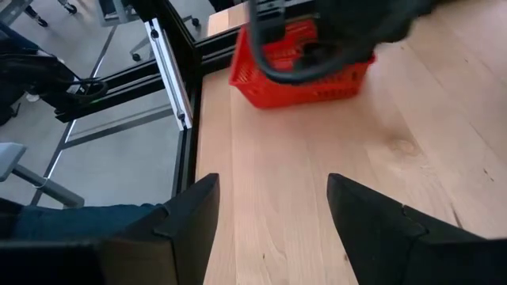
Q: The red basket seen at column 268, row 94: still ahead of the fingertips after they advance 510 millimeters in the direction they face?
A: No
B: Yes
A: A
